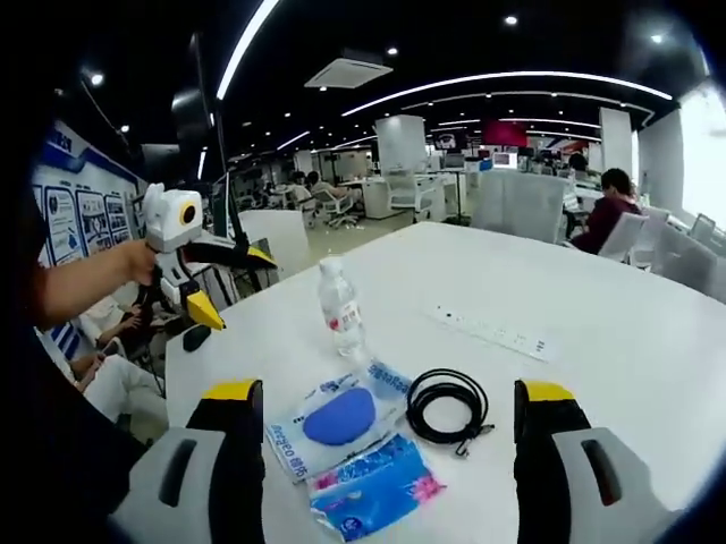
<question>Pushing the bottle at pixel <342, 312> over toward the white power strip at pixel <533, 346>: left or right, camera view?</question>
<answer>right</answer>
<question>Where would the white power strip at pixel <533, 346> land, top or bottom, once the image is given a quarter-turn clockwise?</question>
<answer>bottom</answer>
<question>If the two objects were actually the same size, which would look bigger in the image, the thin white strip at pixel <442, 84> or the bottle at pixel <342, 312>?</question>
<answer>the bottle</answer>
